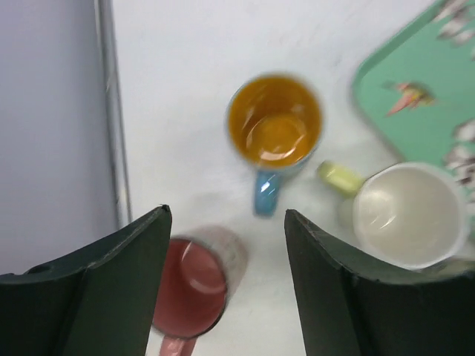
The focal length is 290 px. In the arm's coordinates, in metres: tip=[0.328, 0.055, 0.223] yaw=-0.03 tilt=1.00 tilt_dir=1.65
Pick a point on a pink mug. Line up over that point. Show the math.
Pink mug: pixel (179, 314)
Where the gripper would land: (252, 213)
Error right in the image ≈ -0.067 m
Error up in the image ≈ -0.094 m
Image right, in the arm's axes = (cos(yaw), sin(yaw)) = (cos(-0.03), sin(-0.03)) = (1.000, -0.030)
Image up, in the arm's axes = (-sin(yaw), cos(yaw)) = (0.030, 1.000)
Move = error right × image right + error up × image up = -0.067 × (1.000, -0.030) + (-0.094) × (0.030, 1.000) = (-0.070, -0.092) m
New position = tip + move = (0.328, 0.055) + (-0.070, -0.092) = (0.258, -0.037) m
Length of the move = √((-0.070)² + (-0.092)²) = 0.116 m
Lined up to begin with (within 0.02 m)? 0.116 ≥ 0.02, so no
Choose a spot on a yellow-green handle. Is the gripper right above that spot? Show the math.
Yellow-green handle: pixel (342, 178)
Where the gripper would land: (252, 213)
Error right in the image ≈ 0.077 m
Error up in the image ≈ 0.031 m
Image right, in the arm's axes = (cos(yaw), sin(yaw)) = (cos(-0.03), sin(-0.03)) = (1.000, -0.030)
Image up, in the arm's axes = (-sin(yaw), cos(yaw)) = (0.030, 1.000)
Move = error right × image right + error up × image up = 0.077 × (1.000, -0.030) + 0.031 × (0.030, 1.000) = (0.078, 0.029) m
New position = tip + move = (0.328, 0.055) + (0.078, 0.029) = (0.406, 0.084) m
Length of the move = √(0.078² + 0.029²) = 0.083 m
Lined up (within 0.02 m)? 0.083 ≥ 0.02, so no
